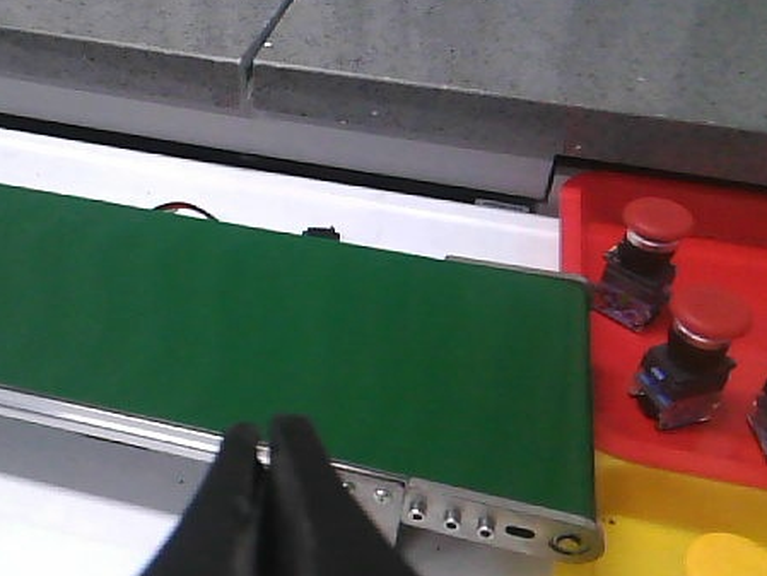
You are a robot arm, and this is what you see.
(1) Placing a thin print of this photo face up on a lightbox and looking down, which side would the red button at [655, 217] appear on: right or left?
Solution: right
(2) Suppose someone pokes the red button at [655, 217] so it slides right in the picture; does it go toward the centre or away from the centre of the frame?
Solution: away from the centre
